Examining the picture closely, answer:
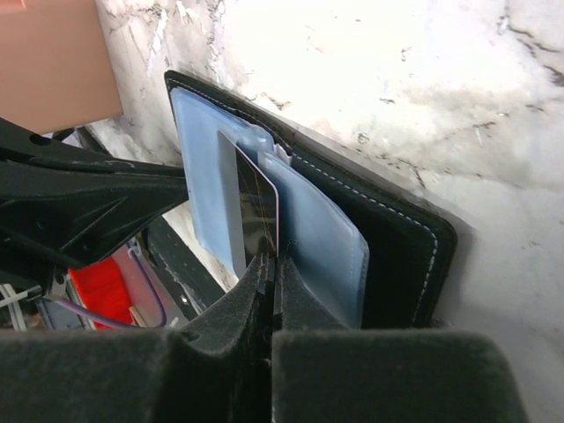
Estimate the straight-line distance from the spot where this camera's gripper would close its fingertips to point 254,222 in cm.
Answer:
2.1

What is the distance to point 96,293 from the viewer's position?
748mm

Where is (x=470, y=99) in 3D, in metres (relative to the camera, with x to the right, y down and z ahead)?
(0.040, -0.024, 0.080)

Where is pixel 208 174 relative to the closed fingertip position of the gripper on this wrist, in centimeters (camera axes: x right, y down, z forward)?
(-3.3, -3.8, 3.4)

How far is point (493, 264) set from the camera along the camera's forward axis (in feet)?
0.294

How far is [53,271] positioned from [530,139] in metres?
0.233

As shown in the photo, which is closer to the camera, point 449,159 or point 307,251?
point 449,159

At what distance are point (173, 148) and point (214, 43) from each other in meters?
0.100

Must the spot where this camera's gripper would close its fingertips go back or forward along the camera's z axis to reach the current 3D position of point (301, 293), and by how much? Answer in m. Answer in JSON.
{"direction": "back", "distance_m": 0.049}

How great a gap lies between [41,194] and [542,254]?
19.8 centimetres

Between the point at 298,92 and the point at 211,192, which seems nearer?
the point at 298,92

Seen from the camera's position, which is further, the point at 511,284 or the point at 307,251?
the point at 307,251

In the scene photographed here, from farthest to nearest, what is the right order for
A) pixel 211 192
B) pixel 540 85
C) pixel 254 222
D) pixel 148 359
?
pixel 211 192, pixel 254 222, pixel 540 85, pixel 148 359

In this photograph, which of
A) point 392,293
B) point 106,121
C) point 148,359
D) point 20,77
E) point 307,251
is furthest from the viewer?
point 106,121

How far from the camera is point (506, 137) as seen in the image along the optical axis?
7.7 cm

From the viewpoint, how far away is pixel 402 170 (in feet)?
0.333

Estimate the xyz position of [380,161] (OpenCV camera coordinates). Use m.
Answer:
(0.028, -0.014, 0.107)

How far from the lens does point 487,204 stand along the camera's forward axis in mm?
85

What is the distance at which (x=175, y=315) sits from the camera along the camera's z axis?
1.423 ft

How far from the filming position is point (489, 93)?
76 mm

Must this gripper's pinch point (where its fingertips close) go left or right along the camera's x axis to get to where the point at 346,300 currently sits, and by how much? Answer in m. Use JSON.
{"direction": "right", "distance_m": 0.023}

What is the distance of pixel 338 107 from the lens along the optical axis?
0.112 m

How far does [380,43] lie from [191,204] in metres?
0.142

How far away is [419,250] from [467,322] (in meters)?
0.025

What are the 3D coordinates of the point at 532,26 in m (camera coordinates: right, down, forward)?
(0.044, -0.033, 0.066)

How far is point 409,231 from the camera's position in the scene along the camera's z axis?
3.92 inches

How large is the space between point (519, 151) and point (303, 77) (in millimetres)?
67
